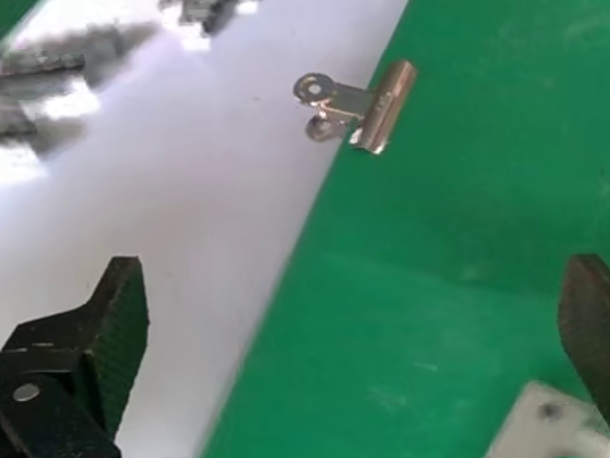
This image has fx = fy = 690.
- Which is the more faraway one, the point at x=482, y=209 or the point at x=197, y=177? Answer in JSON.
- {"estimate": "point at x=197, y=177"}
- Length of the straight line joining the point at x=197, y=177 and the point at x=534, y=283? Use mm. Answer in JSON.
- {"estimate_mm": 291}
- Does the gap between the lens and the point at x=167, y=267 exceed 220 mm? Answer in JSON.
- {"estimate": true}
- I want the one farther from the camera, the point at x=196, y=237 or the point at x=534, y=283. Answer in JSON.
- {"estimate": "point at x=196, y=237"}
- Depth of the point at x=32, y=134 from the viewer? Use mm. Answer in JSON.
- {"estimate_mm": 578}
